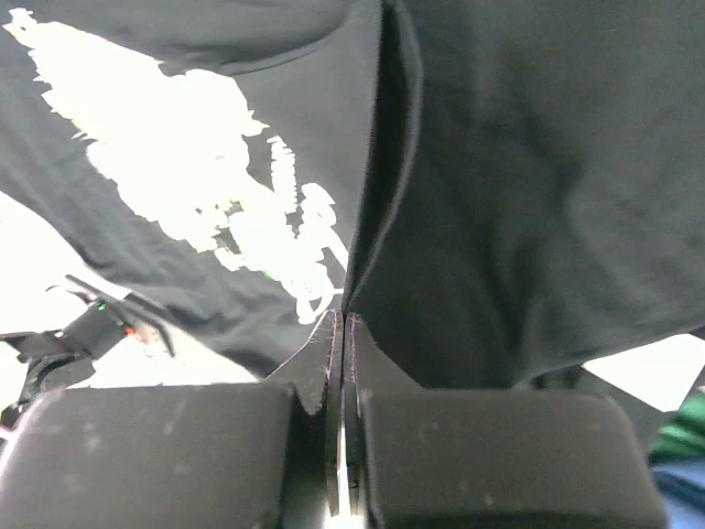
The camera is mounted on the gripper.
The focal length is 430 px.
(1) depth check: pixel (229,337) vs pixel (429,284), which is farther
Solution: Pixel (229,337).
(2) Tell me how far into the scene pixel (660,53) sits, measured from the camera. Measure in cm.
Solution: 12.0 cm.
(3) Give me the range from the camera to pixel (34,129). Measure in cm.
Solution: 37.1 cm.
(4) Where along the depth axis is pixel (101,243), counting from the camera in cm?
Solution: 44.0 cm.
(5) Can you tell how far pixel (484,251) is from the camera in cm?
Solution: 18.6 cm.
(6) Estimate the camera's range to pixel (614,320). Measure in cm.
Solution: 16.4 cm.
